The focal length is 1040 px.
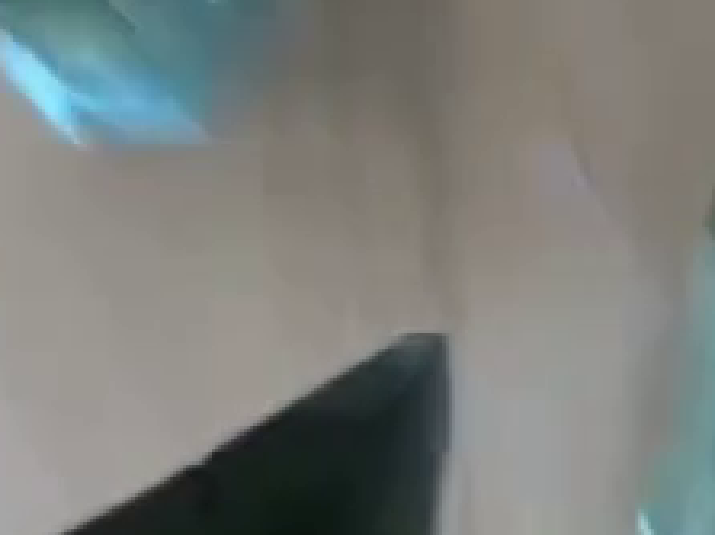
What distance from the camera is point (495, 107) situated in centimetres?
12.7

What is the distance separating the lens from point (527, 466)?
139mm

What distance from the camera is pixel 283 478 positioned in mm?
78

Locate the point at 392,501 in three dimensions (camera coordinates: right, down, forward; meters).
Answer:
(0.003, 0.020, 0.090)

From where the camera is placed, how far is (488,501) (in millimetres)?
142

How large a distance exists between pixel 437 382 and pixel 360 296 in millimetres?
37

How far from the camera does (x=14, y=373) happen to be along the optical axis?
153 mm

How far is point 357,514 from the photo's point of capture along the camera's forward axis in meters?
0.082

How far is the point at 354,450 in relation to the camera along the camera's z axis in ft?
0.269

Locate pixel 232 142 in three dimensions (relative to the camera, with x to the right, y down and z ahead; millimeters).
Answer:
(-15, -16, 136)

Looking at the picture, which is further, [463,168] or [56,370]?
[56,370]

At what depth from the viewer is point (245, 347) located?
144 millimetres

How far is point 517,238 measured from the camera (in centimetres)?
13.1

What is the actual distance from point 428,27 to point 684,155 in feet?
0.114

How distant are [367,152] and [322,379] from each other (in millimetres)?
31

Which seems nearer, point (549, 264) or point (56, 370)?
point (549, 264)

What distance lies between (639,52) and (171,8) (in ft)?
0.172

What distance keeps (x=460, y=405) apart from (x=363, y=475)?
0.189ft

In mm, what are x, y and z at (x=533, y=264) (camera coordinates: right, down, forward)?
(22, 0, 131)
